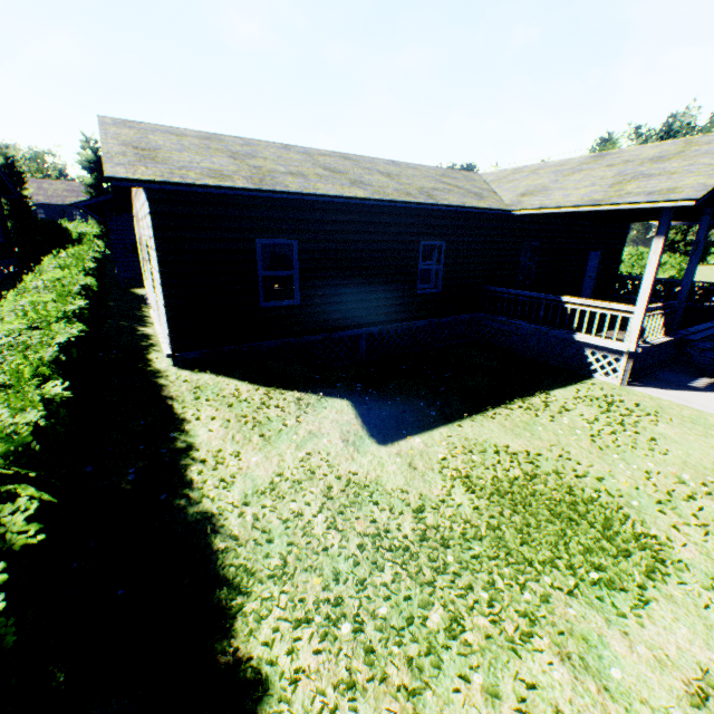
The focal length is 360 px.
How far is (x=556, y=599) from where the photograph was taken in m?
3.79

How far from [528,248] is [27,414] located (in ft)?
77.1

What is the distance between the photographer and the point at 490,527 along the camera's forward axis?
4660mm

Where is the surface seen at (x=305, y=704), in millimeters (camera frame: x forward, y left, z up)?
(2865, 416, -2789)

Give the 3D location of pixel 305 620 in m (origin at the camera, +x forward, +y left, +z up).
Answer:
(3.51, 0.51, -2.60)

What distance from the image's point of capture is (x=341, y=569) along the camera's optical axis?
4094mm

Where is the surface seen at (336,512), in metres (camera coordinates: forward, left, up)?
(4.91, 0.28, -2.14)

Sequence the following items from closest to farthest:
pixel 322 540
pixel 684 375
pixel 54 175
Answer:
pixel 322 540 → pixel 684 375 → pixel 54 175

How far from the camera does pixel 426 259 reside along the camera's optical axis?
1477 cm

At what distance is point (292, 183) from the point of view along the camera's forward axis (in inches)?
304

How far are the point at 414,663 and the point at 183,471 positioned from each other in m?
3.92

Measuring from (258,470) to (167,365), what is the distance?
4.20 meters

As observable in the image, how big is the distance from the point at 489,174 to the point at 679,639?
699 inches

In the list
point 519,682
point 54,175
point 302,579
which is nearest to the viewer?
point 519,682

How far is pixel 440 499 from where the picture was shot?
5.15 metres

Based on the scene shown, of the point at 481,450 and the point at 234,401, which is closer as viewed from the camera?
the point at 481,450

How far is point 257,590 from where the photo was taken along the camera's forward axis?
151 inches

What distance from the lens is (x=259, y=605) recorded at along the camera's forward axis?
368 cm

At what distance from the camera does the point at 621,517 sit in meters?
4.83

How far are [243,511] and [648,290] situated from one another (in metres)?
10.0

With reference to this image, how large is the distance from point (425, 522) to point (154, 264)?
792 cm

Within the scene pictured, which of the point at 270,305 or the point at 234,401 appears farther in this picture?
the point at 270,305

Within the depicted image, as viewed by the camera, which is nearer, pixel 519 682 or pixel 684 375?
pixel 519 682
